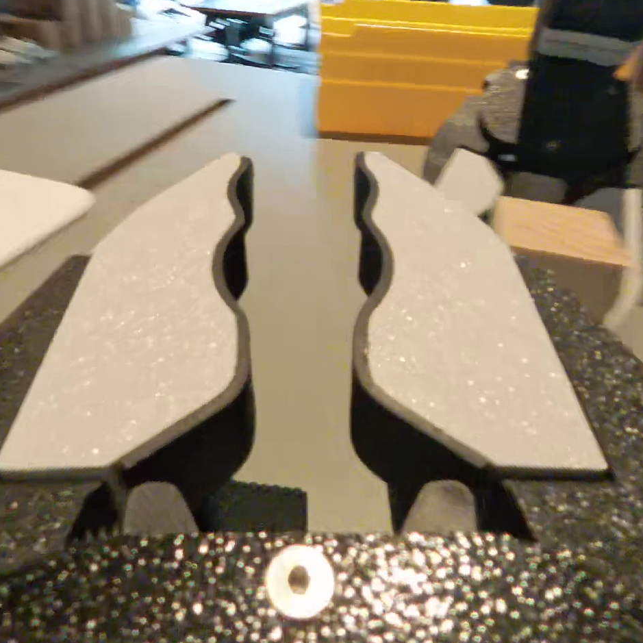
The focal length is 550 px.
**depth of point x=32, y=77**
1.890 meters, roughly.

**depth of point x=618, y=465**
0.070 meters, roughly.

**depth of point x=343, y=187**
0.406 meters, roughly.

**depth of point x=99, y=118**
0.490 meters, roughly.

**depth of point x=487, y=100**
0.251 meters, roughly.

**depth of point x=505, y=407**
0.075 meters, roughly.

